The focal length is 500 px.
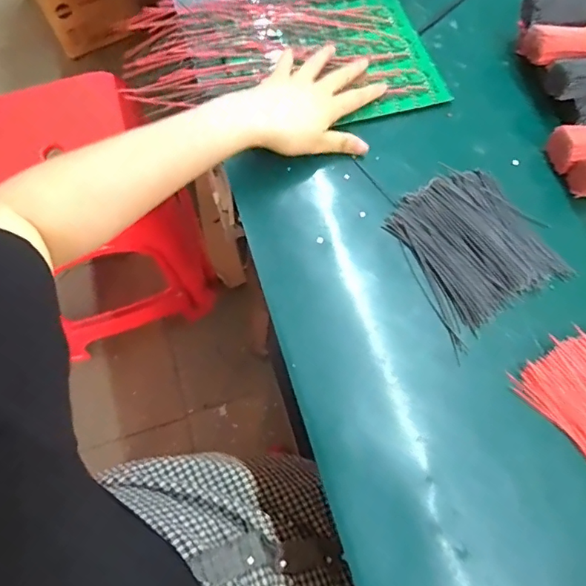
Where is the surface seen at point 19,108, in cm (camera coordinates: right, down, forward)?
(-43.3, -29.2, 74.7)

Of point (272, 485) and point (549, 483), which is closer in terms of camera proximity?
point (549, 483)

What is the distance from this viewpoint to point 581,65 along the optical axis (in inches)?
17.81

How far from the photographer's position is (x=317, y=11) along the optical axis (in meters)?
0.51

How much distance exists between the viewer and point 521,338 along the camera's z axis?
1.362 feet

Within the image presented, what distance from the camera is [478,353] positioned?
414 mm

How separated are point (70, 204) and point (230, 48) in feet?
0.84

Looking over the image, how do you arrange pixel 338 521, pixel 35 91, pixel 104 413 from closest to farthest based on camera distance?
pixel 338 521 < pixel 35 91 < pixel 104 413

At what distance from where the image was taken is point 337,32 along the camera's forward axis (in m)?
0.51

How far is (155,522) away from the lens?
0.40m

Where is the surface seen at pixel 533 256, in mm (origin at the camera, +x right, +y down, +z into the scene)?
(208, -33, 435)

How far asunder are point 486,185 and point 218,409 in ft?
2.47

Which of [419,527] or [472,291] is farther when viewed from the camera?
[472,291]

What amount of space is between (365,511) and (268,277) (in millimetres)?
185

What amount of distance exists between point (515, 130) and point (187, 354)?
2.627ft

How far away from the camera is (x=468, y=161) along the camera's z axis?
1.551 feet

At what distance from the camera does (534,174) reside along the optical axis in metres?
0.47

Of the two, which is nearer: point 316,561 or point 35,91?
point 316,561

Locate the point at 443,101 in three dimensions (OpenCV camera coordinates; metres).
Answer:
(0.153, -0.195, 0.490)

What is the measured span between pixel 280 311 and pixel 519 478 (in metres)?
0.22

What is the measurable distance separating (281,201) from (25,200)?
0.20 meters

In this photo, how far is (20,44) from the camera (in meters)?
1.31

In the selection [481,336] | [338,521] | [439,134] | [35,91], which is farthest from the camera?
[35,91]
